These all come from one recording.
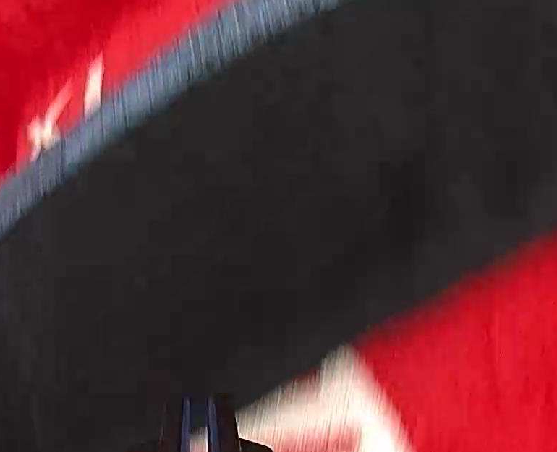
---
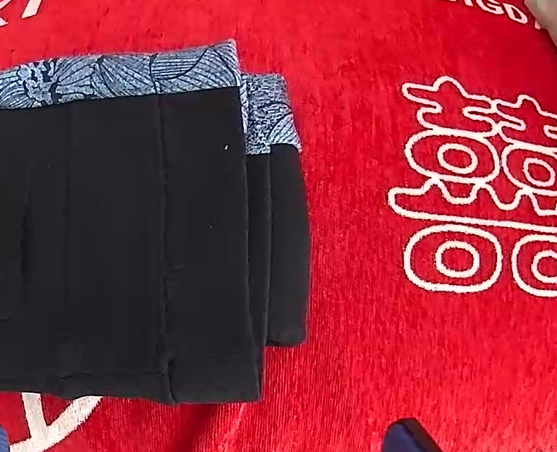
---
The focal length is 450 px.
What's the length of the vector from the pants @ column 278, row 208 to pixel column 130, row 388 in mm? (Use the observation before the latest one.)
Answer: It comes to 114 mm.
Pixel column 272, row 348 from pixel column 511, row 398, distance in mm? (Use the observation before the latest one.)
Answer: Roughly 101 mm in a straight line.
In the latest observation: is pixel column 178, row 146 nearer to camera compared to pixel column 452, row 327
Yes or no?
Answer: Yes.
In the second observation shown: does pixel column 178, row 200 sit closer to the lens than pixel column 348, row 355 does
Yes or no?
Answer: Yes.
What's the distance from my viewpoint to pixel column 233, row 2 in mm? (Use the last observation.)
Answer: Estimated at 340 mm.
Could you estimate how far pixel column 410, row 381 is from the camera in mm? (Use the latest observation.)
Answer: It's roughly 268 mm from the lens.
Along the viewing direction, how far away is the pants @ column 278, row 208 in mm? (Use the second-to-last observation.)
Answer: 201 mm, roughly.
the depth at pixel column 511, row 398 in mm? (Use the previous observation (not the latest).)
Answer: 143 mm, roughly.
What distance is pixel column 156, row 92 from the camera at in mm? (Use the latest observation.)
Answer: Somewhere near 225 mm.
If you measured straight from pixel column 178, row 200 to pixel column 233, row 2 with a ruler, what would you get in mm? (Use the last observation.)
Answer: 216 mm
